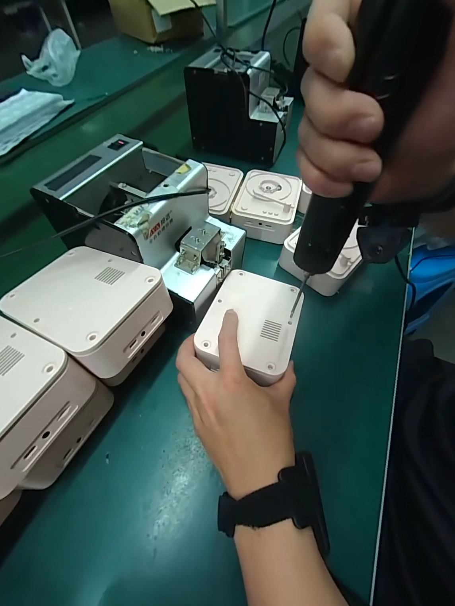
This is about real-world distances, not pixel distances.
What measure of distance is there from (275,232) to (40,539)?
0.431 m

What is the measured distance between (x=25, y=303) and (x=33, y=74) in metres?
0.999

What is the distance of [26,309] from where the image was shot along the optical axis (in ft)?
0.733

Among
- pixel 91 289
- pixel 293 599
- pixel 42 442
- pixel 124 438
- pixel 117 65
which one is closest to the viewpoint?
pixel 293 599

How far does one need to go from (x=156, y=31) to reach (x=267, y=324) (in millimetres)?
1340

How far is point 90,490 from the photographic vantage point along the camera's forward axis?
24.5cm

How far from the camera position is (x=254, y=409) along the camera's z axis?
0.212 m

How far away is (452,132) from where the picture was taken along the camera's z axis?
0.129 metres

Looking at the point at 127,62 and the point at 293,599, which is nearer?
the point at 293,599

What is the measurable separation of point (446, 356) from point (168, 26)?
177.6 cm

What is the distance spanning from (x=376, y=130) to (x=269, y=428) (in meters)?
0.204

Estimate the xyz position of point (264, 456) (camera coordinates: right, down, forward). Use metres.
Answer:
(0.028, 0.116, 0.195)

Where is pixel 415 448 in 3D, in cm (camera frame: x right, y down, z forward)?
(20.8, 16.1, 28.8)

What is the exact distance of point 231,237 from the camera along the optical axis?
0.315m

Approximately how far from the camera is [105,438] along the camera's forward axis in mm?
265

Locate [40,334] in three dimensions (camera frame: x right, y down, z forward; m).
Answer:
(-0.147, 0.025, 0.204)

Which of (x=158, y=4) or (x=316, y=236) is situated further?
(x=158, y=4)

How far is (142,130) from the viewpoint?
0.728m

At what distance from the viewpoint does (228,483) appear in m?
0.205

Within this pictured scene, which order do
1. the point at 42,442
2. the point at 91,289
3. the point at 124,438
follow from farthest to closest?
the point at 124,438 → the point at 91,289 → the point at 42,442

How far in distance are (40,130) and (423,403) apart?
3.161 ft

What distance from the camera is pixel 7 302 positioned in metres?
0.232

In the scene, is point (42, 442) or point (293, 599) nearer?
point (293, 599)
